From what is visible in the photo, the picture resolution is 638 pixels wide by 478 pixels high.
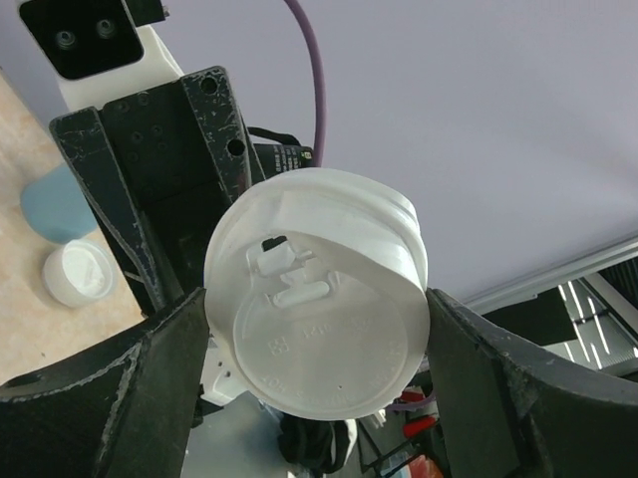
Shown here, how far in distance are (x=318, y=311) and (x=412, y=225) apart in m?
0.042

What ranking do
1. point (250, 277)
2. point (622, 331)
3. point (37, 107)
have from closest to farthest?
point (250, 277)
point (37, 107)
point (622, 331)

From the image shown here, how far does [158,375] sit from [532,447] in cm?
7.7

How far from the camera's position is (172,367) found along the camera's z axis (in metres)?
0.106

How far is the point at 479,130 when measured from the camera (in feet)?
2.506

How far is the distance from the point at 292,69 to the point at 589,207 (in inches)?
24.27

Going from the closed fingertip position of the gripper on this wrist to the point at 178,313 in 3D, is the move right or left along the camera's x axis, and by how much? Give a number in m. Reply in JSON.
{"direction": "left", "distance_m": 0.036}

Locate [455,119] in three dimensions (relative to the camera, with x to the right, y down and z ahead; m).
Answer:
(0.238, -0.209, 0.756)

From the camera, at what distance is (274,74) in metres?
0.728

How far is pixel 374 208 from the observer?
14.0cm

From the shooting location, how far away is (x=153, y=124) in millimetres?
202

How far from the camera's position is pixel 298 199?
0.138m

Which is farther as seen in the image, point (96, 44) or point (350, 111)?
point (350, 111)

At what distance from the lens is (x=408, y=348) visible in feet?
0.459

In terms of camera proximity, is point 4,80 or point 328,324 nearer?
point 328,324

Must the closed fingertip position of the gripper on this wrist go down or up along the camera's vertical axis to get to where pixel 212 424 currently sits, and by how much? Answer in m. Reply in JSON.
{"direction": "down", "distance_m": 0.318}

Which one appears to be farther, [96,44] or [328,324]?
[96,44]

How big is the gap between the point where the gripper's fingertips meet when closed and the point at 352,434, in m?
0.989

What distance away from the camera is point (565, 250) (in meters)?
0.868

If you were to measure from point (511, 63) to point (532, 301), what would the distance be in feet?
2.033

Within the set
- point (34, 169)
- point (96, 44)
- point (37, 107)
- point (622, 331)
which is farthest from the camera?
point (622, 331)

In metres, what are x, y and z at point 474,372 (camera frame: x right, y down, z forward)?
(0.035, 0.031, 0.098)

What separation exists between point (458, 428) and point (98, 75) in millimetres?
208

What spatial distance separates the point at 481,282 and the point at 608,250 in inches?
9.89

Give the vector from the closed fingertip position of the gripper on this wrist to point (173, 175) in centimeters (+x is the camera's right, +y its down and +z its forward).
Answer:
(-6.9, -5.0, 5.8)

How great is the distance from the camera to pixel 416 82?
73.0 cm

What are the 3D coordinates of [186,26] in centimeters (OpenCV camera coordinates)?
(-21.7, -34.9, 70.0)
